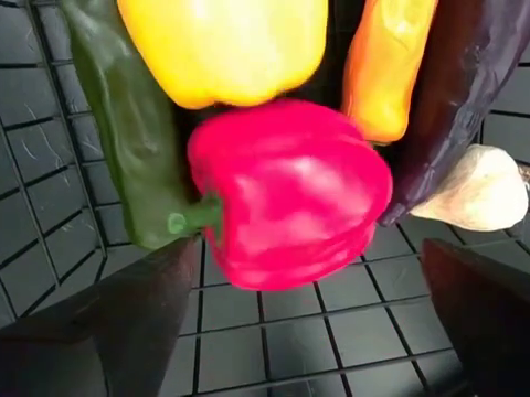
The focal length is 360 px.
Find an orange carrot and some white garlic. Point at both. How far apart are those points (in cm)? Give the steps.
Orange carrot: pixel (390, 66), depth ~ 15.8 cm
White garlic: pixel (478, 188), depth ~ 18.3 cm
Difference across the image ~ 7.4 cm
Depth difference = 18.3 - 15.8 = 2.5 cm
Total distance = sqrt(difference across the image**2 + depth difference**2) = sqrt(7.4**2 + 2.5**2) = 7.8 cm
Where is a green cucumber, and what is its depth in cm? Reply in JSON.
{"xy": [136, 132], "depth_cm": 15.6}
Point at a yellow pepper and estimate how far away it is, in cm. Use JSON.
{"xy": [224, 44], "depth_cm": 12.2}
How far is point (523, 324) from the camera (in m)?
0.069
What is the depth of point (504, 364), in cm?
7.5
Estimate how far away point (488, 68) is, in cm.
15.9
